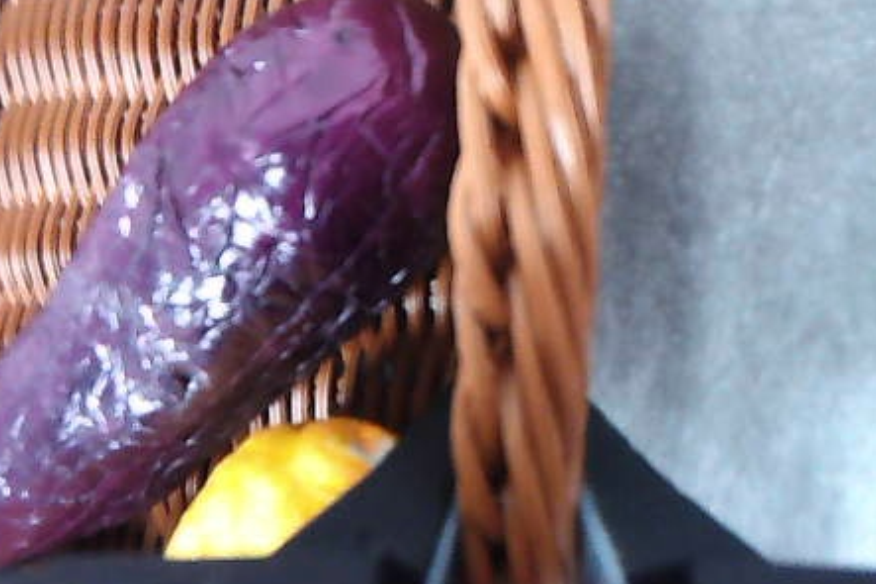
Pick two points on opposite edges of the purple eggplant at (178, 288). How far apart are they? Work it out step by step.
Physical size ≈ 4.0 cm
Edge pixels: (104, 202), (272, 396)
Apparent size = √((272 - 104)² + (396 - 202)²) = 257 px
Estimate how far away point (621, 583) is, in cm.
7.3
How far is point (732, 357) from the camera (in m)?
0.156
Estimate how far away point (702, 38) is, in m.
0.154
